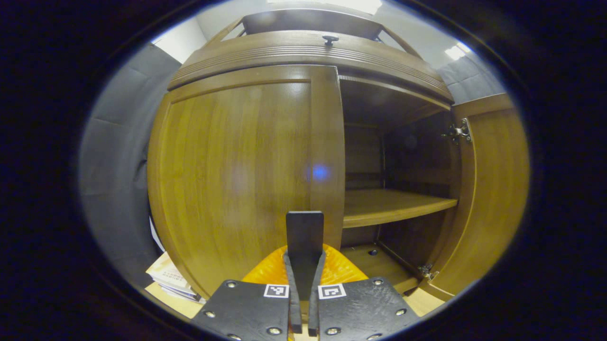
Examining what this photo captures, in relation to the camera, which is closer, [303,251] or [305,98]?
[303,251]

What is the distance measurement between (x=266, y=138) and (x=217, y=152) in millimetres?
68

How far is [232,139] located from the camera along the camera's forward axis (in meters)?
0.171

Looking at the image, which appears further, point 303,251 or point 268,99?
point 268,99

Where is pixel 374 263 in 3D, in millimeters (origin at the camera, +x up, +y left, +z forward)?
(-390, -273, 429)

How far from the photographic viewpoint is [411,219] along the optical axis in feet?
1.250

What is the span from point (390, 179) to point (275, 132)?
539 millimetres

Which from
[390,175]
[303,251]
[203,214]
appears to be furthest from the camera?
[390,175]

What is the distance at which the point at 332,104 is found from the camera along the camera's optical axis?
175 mm

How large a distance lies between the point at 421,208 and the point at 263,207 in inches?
10.29

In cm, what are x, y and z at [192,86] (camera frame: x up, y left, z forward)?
(16.6, 18.7, 16.4)

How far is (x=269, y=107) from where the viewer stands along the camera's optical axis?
0.173 metres

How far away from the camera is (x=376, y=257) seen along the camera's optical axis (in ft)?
1.531

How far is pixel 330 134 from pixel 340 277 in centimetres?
16.5

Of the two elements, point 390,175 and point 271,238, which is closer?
point 271,238

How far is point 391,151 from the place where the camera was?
0.528 metres

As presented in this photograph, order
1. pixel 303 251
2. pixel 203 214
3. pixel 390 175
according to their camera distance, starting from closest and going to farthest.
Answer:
pixel 303 251 < pixel 203 214 < pixel 390 175

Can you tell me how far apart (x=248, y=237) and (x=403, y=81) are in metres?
0.391

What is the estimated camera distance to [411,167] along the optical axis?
40.2 cm

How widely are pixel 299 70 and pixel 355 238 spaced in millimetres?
694

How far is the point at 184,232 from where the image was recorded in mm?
166

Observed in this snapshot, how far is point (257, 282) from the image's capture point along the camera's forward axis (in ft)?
0.234

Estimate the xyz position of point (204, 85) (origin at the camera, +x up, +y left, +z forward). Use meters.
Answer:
(0.160, 0.159, 0.167)
